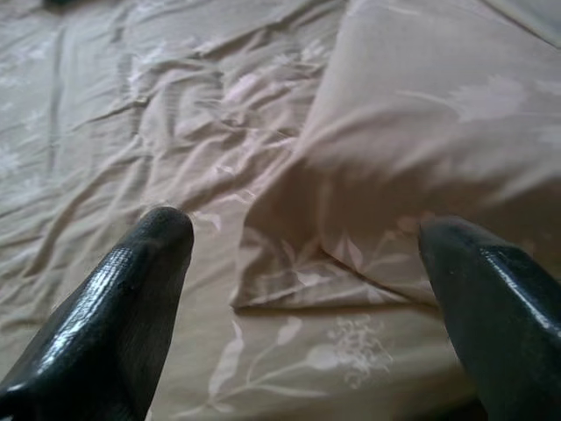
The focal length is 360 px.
please estimate depth for the point at (287, 239)
The depth is 35.3 cm.
How far is the point at (436, 211) from where the picture was taken?
I'd estimate 27.6 cm.
Between the point at (395, 356) and the point at (372, 253), how far is it?
The distance is about 9.1 cm.
The point at (308, 85) nearer to the lens than the point at (372, 253)? True or false?
false
If you measured from the camera, would the point at (395, 356) or the point at (471, 184) be closer?
It's the point at (471, 184).
